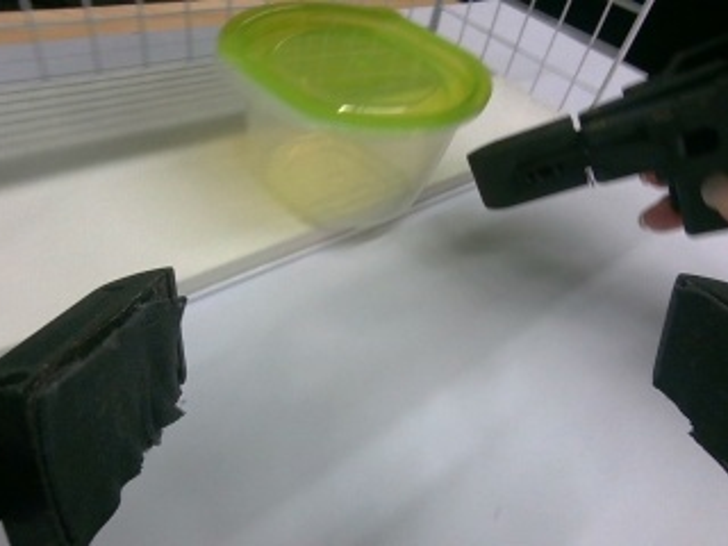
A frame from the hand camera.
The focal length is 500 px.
Q1. Tell which is farther away: the surface at (474, 519) or the surface at (114, 442).
(A) the surface at (474, 519)
(B) the surface at (114, 442)
A1. A

Q2. Distance of the surface at (169, 135) relative to the surface at (114, 442)?
(A) 10.0 cm
(B) 20.4 cm
(C) 41.6 cm
(D) 85.0 cm
A2. B

Q3. Is the surface at (435, 144) nearer the camera than the surface at (169, 135) is?
(A) Yes
(B) No
A3. A

Q4. Could you work out the distance between the surface at (435, 144) and the surface at (365, 410)?
(A) 17.0 cm
(B) 27.1 cm
(C) 10.6 cm
(D) 6.6 cm
A4. C

Q5. How far is the surface at (365, 410) from where the picture was taken?
(A) 35.0 cm
(B) 17.5 cm
(C) 8.8 cm
A5. B

Q6. For this image, is the surface at (212, 55) less than 20 cm away from the camera?
(A) No
(B) Yes
A6. A

Q7. Depth to the surface at (469, 485), please.
(A) 7.5 cm
(B) 16.3 cm
A7. B

Q8. How much distance lies between the surface at (212, 55) and the surface at (474, 519), point to point?
(A) 29.0 cm
(B) 48.5 cm
A8. A

